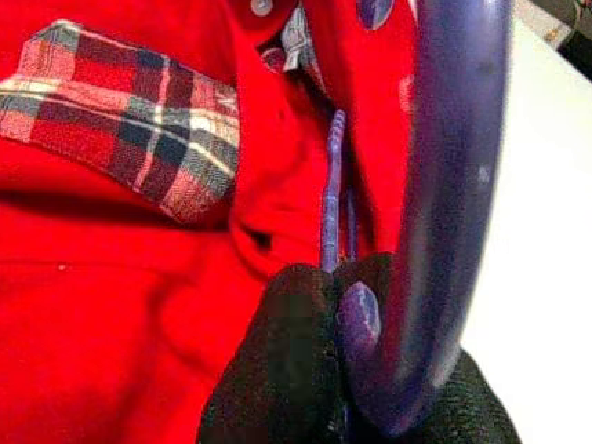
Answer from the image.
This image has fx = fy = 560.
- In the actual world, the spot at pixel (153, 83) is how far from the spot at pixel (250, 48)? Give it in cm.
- Around 5.6cm, point to point.
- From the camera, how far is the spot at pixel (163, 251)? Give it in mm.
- Close to 176mm.
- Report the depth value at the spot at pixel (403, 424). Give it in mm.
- Depth: 60mm.
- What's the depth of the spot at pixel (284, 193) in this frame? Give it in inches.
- 8.2in, roughly.
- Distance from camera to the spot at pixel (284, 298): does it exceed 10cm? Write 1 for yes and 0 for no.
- 0
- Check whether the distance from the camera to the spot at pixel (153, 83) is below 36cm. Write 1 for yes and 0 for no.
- 1
